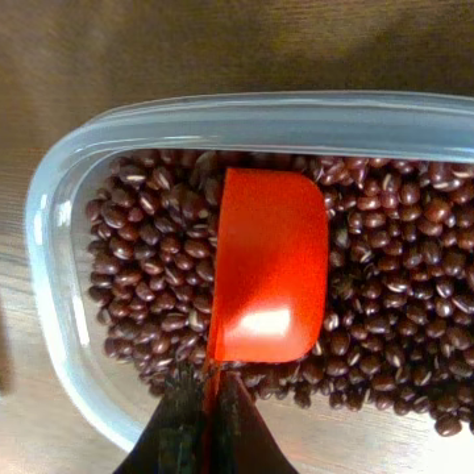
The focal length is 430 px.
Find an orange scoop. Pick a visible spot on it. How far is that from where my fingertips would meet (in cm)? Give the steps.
Where the fingertips would meet: pixel (212, 392), depth ≈ 9.5 cm
Orange scoop: pixel (271, 263), depth ≈ 10.5 cm
Forward = object depth - fingertip depth = 10.5 - 9.5 = 1.0 cm
Right of the fingertips ≈ 1.4 cm
Down from the fingertips ≈ -2.8 cm
Distance = √(forward² + right² + down²) = √(1.0² + 1.4² + (-2.8)²) = 3.3 cm
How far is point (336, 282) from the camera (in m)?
0.134
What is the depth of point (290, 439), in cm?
21.8
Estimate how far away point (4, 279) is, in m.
0.258
